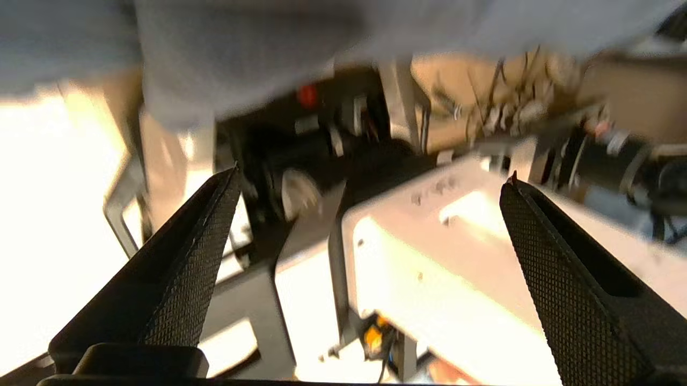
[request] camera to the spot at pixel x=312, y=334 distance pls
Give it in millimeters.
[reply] 338 millimeters
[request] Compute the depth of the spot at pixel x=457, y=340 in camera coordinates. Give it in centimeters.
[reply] 29.0 centimeters
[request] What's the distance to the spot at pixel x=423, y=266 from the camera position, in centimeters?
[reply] 28.8 centimeters
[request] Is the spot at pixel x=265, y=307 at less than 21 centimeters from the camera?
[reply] no
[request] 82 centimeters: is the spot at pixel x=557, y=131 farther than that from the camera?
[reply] no
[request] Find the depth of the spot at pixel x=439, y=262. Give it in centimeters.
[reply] 27.9 centimeters
